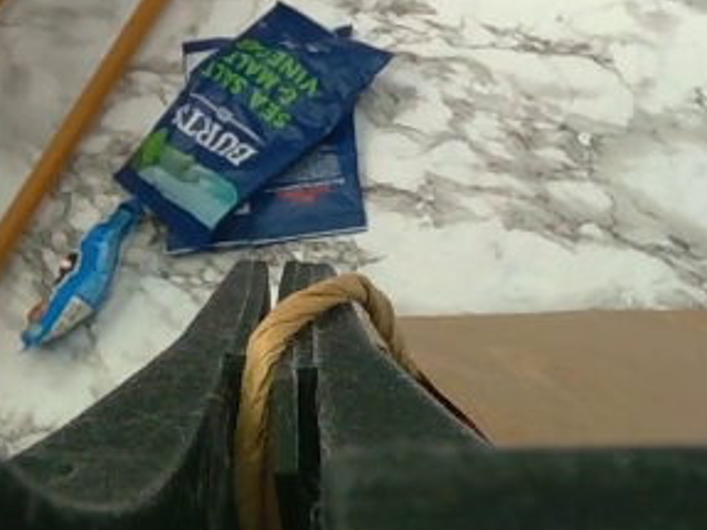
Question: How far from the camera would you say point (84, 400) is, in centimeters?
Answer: 61.7

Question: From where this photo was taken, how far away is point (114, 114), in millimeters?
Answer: 750

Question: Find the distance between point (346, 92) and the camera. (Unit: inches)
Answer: 26.2

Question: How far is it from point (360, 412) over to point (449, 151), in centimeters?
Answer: 58.5

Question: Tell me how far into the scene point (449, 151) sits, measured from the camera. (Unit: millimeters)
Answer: 662

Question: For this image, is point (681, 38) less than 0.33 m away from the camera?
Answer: no

